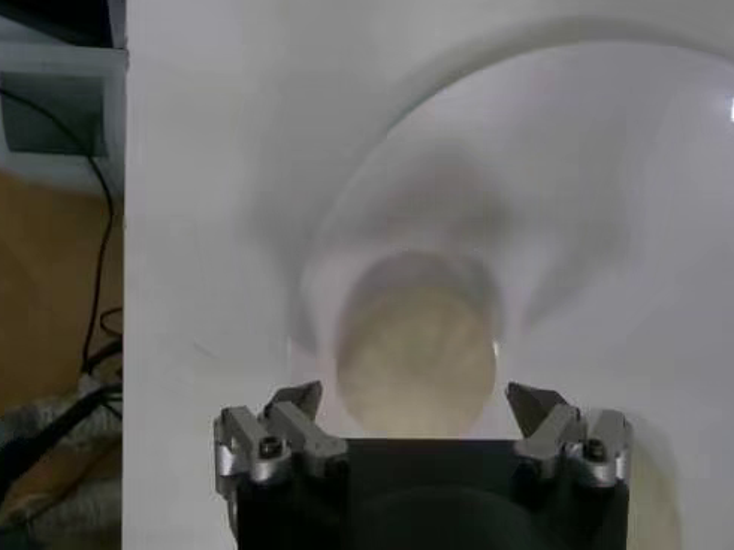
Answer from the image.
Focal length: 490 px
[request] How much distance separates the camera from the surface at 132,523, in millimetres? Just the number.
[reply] 284
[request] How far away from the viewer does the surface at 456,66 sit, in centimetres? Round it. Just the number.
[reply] 26
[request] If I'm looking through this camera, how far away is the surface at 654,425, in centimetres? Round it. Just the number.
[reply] 26
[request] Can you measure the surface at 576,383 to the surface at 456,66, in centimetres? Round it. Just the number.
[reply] 18
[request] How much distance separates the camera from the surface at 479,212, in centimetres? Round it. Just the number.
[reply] 25
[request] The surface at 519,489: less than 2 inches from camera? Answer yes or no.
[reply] No
